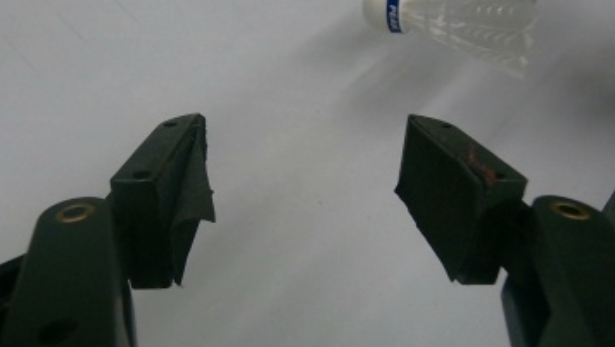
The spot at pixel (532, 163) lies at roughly 23.9 cm from the camera.
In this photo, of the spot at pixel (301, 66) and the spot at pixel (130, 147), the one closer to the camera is the spot at pixel (130, 147).
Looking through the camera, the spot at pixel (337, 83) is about 22.7 cm away.
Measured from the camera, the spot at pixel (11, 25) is 19.5 cm away.
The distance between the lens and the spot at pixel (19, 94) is 18.5 cm.
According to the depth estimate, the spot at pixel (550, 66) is 26.8 cm from the camera.
